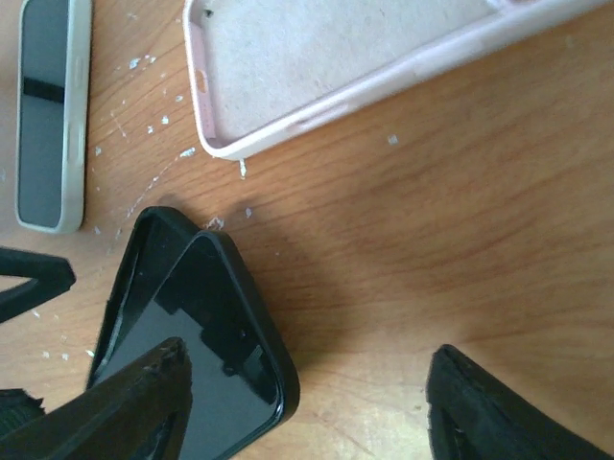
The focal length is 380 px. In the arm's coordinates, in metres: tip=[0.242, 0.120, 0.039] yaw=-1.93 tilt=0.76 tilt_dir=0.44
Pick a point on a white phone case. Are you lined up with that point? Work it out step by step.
White phone case: pixel (73, 71)
Going straight down, the gripper lands at: (368, 329)
Error right in the image ~ -0.174 m
Error up in the image ~ 0.125 m
Image right, in the arm's axes = (cos(yaw), sin(yaw)) = (cos(-1.93), sin(-1.93)) = (-0.352, -0.936)
Image up, in the arm's axes = (-sin(yaw), cos(yaw)) = (0.936, -0.352)
Move = error right * image right + error up * image up = -0.174 * (-0.352, -0.936) + 0.125 * (0.936, -0.352) = (0.178, 0.119) m
New position = tip + move = (0.242, 0.120) + (0.178, 0.119) = (0.420, 0.239) m
Length of the move = sqrt(0.178**2 + 0.119**2) = 0.214 m
Lined up (within 0.02 m)? 0.214 >= 0.02, so no
